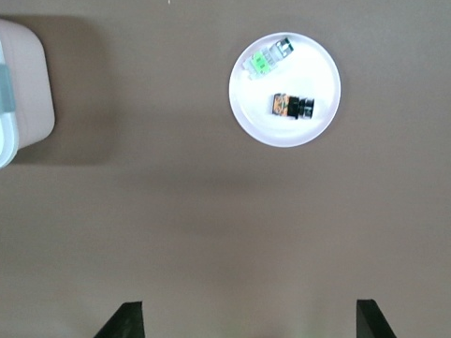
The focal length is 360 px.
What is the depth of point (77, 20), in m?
0.601
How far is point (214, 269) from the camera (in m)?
0.718
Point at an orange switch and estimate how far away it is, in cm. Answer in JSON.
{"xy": [290, 105], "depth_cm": 59.8}
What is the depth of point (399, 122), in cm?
61.6
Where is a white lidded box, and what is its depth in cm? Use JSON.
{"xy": [0, 90], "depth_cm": 48.3}
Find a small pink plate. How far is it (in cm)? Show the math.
Location: (254, 123)
Edges: (284, 32), (284, 147)
Span in pixels = 147 − 32 = 115 px
Actual span ≈ 18.7 cm
Depth = focal length × actual span / span in pixels = 360 × 18.7 / 115 = 58.5 cm
